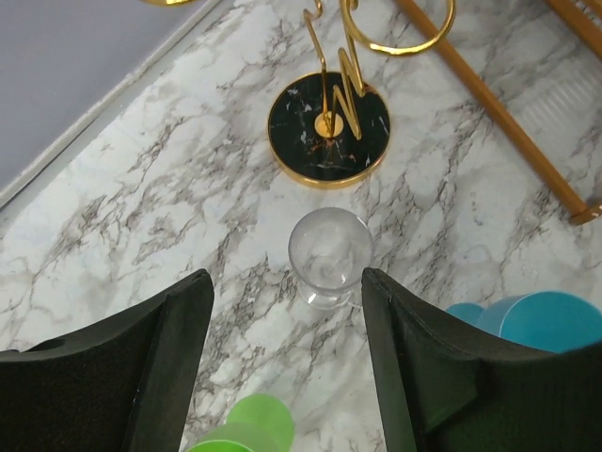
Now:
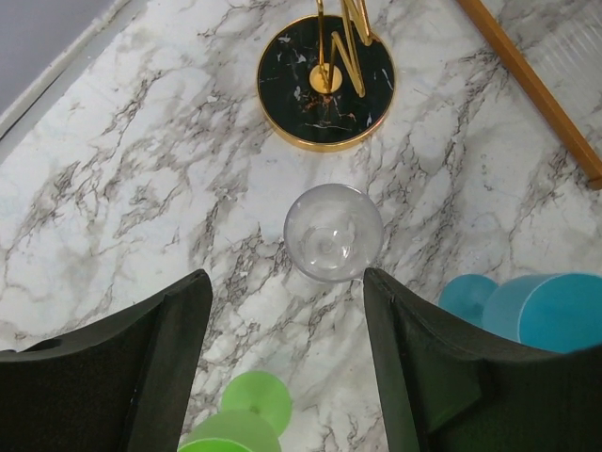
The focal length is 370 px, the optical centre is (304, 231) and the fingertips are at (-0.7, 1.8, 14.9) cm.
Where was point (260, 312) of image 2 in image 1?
[265, 336]
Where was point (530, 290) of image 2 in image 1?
[509, 306]
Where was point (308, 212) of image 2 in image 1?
[311, 235]
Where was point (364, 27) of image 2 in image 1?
[358, 80]
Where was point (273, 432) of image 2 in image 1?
[277, 449]
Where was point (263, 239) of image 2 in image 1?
[270, 268]
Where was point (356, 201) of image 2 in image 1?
[350, 225]
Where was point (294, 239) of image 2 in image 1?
[298, 259]
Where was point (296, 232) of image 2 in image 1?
[299, 253]
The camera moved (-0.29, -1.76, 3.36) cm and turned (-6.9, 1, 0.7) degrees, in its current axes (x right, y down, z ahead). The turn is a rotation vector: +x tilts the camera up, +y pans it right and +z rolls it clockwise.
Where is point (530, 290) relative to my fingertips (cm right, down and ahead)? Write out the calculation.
Match in image 1: (509, 306)
Lens distortion: small
Corrected for the turn = (509, 306) rotated by (6.9, -1, -0.7) degrees = (498, 258)
Disparity in x = 498 - 530 = -32 px
Pixels from centre = 498 - 304 = 194 px
Depth = (focal length × move right - pixels from centre × move ahead) / disparity = (370 × (-0.29) - 194 × 3.36) / (-32) = (-107.3 - 651.84) / (-32) = -759.14 / (-32) = 23.7 cm
Right of the camera ≈ 14.6 cm
Down from the camera ≈ 3.9 cm
From the fingertips = (right, down, depth) - fingertips = (14.6, 3.9, 23.7) - (-0.7, 1.8, 14.9) = (15.3, 2.1, 8.8) cm
Between the fingers? no
